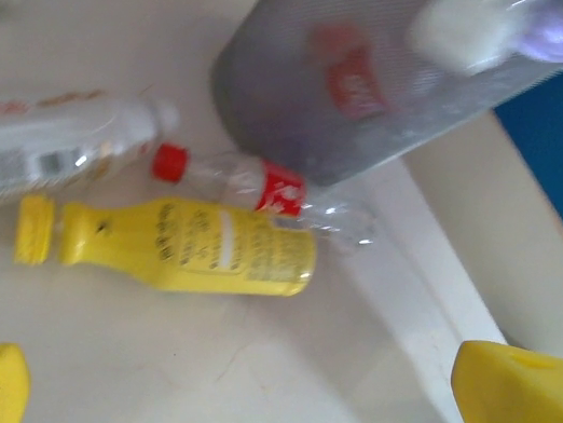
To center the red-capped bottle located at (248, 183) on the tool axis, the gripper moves 0.010 metres to the right and 0.064 metres down.
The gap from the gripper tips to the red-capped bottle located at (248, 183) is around 0.265 metres.
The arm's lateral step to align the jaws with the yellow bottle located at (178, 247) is 0.038 metres to the left.
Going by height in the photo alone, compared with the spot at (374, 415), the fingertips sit higher.
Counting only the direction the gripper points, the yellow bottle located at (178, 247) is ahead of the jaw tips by 0.166 metres.
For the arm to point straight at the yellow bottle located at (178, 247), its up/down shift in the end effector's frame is 0.071 metres down.
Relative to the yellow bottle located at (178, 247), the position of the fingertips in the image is lower.
